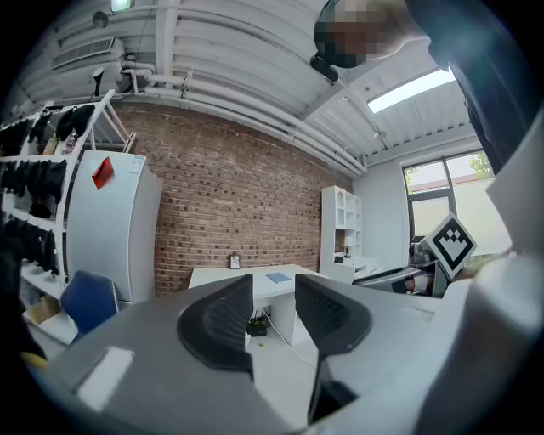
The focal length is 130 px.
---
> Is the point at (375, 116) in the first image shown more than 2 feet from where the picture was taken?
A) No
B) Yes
B
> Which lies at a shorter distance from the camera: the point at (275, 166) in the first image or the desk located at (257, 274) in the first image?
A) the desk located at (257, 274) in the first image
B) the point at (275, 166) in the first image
A
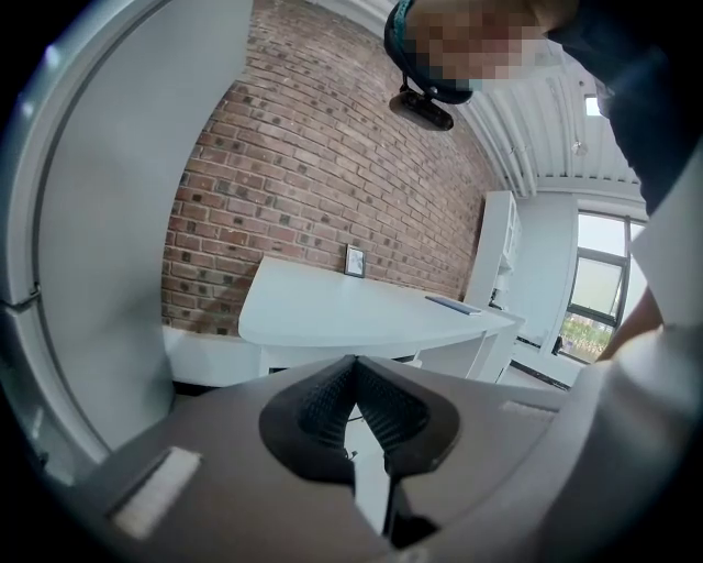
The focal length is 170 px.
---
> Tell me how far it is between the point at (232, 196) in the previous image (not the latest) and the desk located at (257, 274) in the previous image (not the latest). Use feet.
3 feet
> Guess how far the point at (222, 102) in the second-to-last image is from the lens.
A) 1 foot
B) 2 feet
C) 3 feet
C
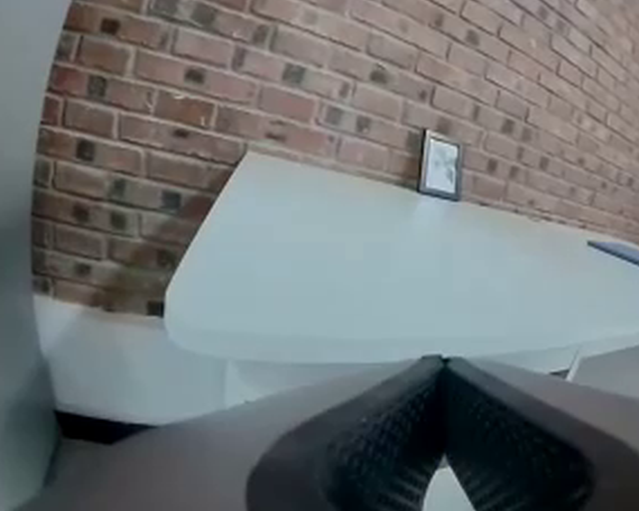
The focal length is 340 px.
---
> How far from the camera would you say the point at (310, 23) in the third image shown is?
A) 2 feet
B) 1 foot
A
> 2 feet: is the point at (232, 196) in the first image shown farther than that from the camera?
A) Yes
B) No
A
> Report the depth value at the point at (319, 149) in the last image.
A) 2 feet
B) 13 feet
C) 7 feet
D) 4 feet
A
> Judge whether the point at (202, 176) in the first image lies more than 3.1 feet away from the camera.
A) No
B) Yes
B
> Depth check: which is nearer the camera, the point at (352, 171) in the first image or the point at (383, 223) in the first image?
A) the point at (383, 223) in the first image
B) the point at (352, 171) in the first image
A
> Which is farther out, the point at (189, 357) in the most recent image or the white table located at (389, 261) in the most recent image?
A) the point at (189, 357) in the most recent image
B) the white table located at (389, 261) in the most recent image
A
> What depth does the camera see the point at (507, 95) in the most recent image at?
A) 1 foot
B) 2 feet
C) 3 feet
B
